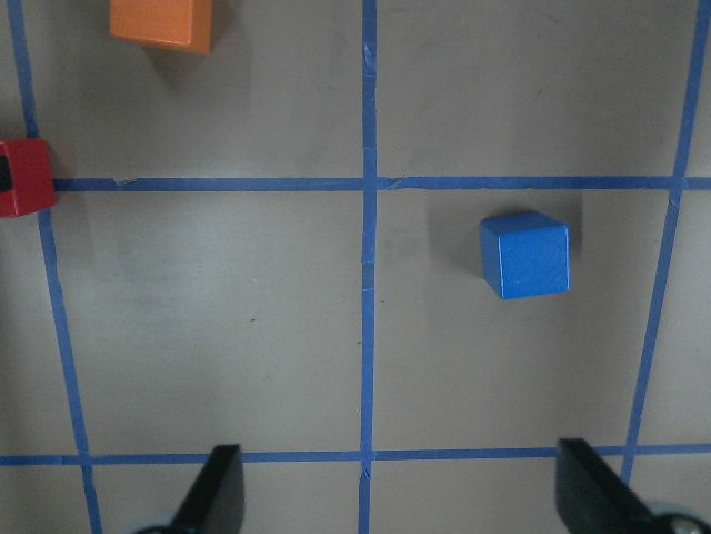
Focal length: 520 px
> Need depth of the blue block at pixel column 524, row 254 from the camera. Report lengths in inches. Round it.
14 in
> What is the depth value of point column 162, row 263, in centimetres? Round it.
40 cm
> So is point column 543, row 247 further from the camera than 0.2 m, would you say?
Yes
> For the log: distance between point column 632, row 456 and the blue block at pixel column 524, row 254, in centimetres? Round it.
25 cm
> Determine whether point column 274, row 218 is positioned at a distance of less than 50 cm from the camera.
Yes
